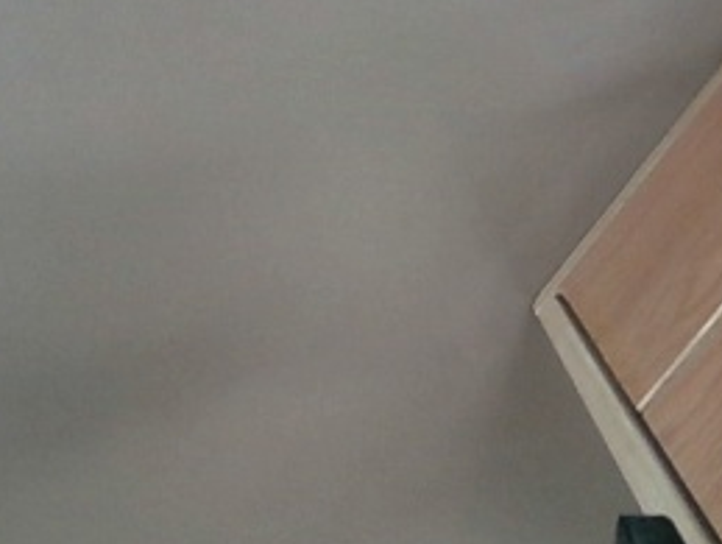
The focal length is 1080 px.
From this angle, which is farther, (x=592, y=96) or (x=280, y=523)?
(x=280, y=523)

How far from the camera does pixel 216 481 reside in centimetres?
62.5

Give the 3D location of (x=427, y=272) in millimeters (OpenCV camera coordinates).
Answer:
(36, -1, 592)

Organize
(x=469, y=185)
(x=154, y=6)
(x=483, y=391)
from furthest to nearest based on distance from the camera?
(x=483, y=391), (x=469, y=185), (x=154, y=6)

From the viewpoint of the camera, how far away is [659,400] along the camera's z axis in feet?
1.404

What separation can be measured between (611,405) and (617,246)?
11.2 centimetres

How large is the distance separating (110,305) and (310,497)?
0.518 feet

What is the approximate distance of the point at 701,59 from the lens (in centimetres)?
56.0

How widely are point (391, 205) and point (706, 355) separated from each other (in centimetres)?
21.1

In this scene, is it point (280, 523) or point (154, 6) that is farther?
point (280, 523)

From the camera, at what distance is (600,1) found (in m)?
0.548

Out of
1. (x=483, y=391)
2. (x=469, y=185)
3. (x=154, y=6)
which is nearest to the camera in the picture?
(x=154, y=6)

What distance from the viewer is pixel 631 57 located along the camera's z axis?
558 mm

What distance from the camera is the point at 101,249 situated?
0.582 metres

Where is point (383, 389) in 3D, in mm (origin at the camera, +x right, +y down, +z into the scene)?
(12, 63, 611)

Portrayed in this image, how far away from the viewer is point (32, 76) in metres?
0.551

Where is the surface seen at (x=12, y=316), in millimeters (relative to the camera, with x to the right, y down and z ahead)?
(-188, 23, 592)

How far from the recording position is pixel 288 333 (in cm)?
60.0

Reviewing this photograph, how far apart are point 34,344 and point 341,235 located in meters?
0.177

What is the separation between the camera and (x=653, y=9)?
550 mm

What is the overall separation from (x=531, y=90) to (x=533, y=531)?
25.6cm

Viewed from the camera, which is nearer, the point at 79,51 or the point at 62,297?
the point at 79,51

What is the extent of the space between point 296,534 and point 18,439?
16.5cm
